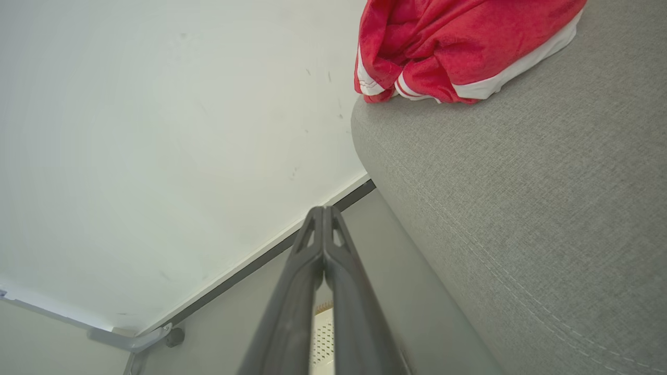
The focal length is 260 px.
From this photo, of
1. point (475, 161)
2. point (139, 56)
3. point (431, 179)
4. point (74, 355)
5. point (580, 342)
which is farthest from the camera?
point (74, 355)

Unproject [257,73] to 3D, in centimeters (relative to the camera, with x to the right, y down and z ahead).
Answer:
(-16.4, -29.2, 54.5)

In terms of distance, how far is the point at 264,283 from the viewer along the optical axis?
0.832m

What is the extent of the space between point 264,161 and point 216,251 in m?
0.356

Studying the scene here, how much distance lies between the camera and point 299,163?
68.4cm

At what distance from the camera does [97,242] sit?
27.95 inches

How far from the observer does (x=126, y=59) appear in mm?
485

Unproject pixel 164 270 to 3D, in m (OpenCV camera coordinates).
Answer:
(-0.547, 0.203, 0.812)

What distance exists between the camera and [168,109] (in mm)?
551

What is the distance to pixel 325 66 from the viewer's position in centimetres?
56.0

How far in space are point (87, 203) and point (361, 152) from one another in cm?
71.8

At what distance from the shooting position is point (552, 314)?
5.72 inches

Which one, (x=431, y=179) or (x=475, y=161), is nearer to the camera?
(x=475, y=161)

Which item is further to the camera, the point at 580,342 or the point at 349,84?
the point at 349,84

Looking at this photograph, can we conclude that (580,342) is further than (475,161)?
No

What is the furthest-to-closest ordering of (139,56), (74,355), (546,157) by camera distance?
1. (74,355)
2. (139,56)
3. (546,157)

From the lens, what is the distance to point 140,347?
88.4 centimetres

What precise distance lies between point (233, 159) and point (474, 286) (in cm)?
60.5

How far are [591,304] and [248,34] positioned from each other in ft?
2.062

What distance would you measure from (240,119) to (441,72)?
482 mm

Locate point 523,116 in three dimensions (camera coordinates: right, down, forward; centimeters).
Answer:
(15.5, -7.5, 20.2)

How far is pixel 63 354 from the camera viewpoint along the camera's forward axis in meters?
0.722

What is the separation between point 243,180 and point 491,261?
62.4 centimetres
